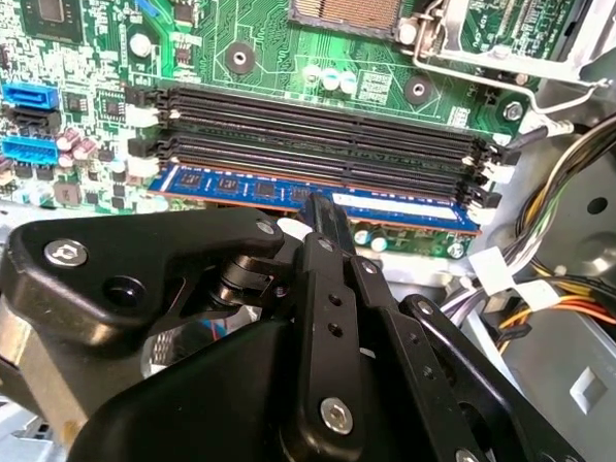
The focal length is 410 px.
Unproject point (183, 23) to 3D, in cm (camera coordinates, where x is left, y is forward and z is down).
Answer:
(4.8, 15.5, -8.0)

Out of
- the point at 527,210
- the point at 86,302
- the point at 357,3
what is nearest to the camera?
the point at 86,302

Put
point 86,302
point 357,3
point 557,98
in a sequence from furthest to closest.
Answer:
1. point 557,98
2. point 357,3
3. point 86,302

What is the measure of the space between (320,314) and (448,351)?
0.043 meters

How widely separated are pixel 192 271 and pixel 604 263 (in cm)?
23.8

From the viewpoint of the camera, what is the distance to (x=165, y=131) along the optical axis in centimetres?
17.0

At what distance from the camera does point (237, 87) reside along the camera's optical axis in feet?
0.550

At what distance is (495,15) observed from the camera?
0.518 ft

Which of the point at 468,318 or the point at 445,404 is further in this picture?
the point at 468,318

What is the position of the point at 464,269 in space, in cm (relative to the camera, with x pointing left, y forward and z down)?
(-8.5, 22.1, 2.1)

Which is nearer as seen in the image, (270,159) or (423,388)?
(423,388)

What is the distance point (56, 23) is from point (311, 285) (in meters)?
0.146

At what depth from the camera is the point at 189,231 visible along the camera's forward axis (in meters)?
0.092

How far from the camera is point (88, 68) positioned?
162 mm

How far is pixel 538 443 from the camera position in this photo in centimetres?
8.2

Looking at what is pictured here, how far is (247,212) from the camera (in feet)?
0.373

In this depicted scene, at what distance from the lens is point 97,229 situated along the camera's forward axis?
76 mm

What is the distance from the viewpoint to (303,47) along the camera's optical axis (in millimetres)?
161

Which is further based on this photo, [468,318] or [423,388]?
[468,318]

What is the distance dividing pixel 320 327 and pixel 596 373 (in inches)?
6.52

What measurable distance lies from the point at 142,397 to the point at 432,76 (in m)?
0.160

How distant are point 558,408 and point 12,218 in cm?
29.0

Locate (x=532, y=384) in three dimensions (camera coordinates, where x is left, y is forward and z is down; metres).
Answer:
(-0.121, 0.218, 0.082)
